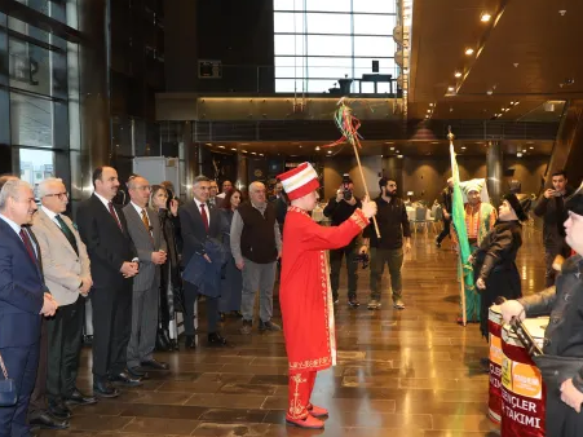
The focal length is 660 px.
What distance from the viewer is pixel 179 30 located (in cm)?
2054

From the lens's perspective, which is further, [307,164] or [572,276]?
[307,164]

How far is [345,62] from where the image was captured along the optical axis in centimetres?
2698

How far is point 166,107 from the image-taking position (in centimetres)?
2071

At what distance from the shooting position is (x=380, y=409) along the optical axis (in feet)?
16.4

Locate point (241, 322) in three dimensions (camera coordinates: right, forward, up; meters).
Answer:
(-0.64, 8.36, -1.31)

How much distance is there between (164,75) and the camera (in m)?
20.5

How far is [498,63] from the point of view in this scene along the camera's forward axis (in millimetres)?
11247

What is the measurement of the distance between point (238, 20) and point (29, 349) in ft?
71.8

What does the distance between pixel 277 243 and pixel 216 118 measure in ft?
45.9

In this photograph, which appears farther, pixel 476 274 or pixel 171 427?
pixel 476 274

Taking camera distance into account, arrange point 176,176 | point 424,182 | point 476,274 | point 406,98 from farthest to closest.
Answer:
point 424,182, point 406,98, point 176,176, point 476,274

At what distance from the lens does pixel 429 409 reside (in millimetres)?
4955

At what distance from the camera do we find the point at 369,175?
30.6 m

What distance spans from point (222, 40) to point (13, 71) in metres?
12.5

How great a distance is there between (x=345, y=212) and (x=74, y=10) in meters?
8.52

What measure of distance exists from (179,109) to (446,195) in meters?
11.7

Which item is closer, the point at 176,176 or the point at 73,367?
the point at 73,367

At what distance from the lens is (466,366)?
6088mm

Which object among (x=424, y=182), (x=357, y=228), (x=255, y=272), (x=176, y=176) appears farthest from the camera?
(x=424, y=182)

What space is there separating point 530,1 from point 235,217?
13.5ft

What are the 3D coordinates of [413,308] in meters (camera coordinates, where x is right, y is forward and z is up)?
(1.68, 9.18, -1.25)

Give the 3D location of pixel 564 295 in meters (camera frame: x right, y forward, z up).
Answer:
(1.09, 2.64, -0.31)
